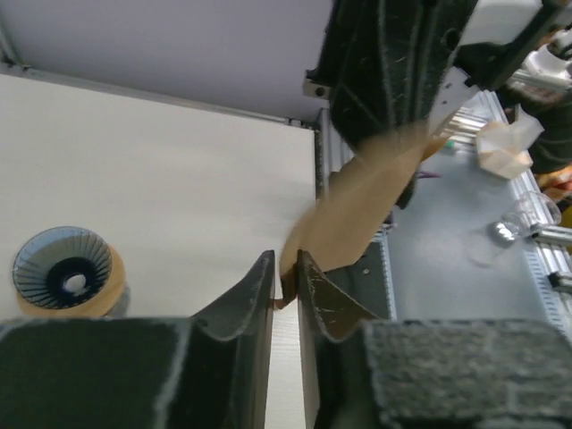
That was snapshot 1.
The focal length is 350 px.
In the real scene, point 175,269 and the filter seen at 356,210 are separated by 48.0 cm, point to point.
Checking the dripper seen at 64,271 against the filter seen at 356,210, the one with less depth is the filter.
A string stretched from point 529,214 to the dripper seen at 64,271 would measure 93.6 cm.
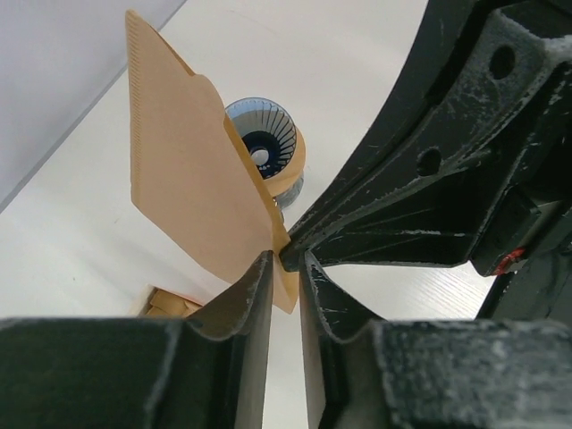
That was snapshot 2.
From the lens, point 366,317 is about 8.0 cm away.
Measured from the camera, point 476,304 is 47.9 cm away.
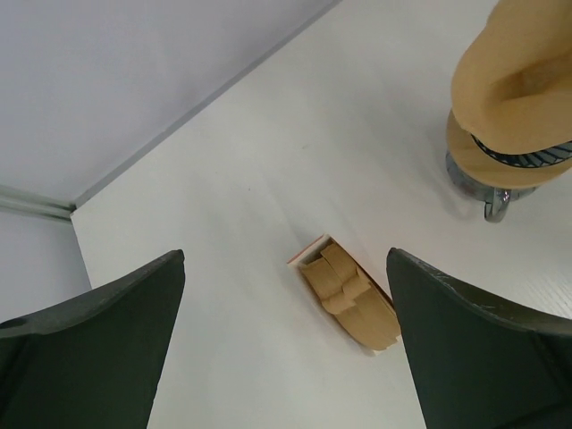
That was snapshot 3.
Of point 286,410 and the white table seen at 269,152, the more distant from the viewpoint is the white table seen at 269,152.
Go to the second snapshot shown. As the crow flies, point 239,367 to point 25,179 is 70.2 cm.
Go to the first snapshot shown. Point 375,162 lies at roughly 16.3 cm from the camera.
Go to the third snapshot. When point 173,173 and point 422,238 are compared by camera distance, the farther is point 173,173.
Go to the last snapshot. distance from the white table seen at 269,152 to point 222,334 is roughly 28.0 cm
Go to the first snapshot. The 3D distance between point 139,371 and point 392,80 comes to 16.3 cm.
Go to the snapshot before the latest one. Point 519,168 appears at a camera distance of 10.5 cm.
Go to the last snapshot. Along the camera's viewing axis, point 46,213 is 65.7 cm out.
